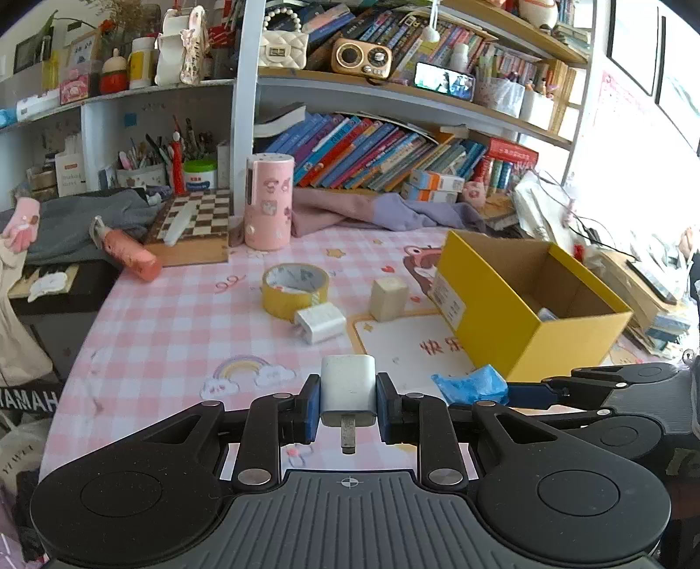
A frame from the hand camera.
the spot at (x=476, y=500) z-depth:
0.05 m
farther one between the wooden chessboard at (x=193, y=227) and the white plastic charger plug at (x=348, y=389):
the wooden chessboard
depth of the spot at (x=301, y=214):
0.64 m
